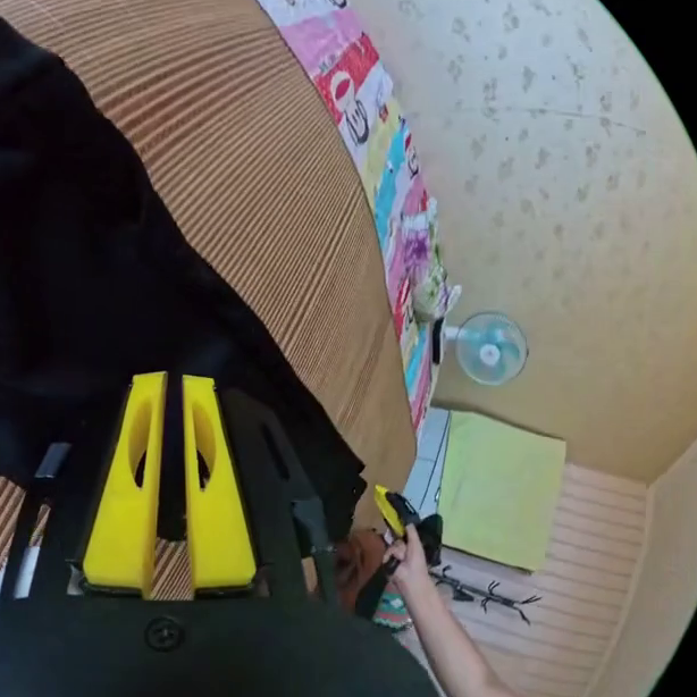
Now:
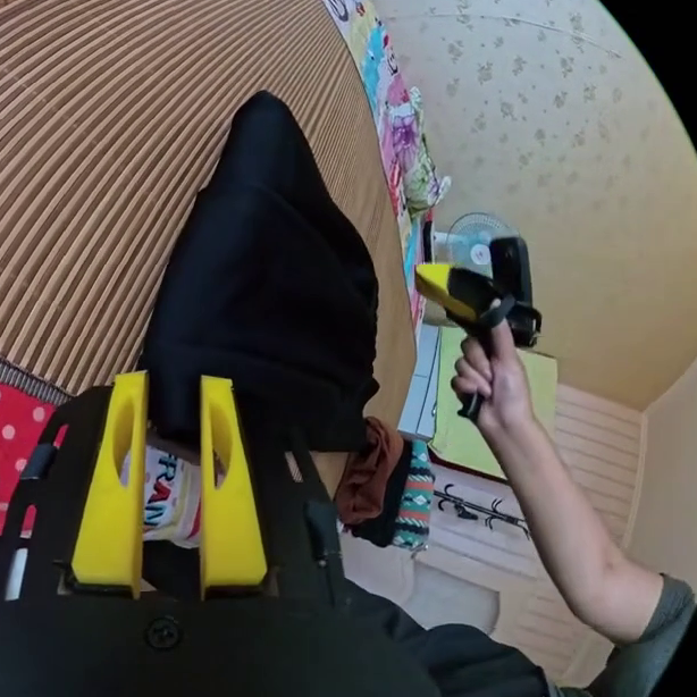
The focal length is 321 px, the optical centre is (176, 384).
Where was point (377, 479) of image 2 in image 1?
[350, 590]
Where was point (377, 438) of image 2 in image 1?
[352, 555]
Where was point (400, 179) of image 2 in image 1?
[408, 294]
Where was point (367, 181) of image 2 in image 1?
[365, 325]
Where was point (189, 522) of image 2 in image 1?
hidden
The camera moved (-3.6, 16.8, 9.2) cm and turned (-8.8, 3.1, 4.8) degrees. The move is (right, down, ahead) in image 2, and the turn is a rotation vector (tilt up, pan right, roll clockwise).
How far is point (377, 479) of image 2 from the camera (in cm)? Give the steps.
Match in image 1: (350, 590)
Lens distortion: too large to triangulate
Depth by eye ≈ 72.9 cm
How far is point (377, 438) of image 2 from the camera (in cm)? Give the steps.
Match in image 1: (352, 555)
Lens distortion: too large to triangulate
Depth by eye ≈ 72.9 cm
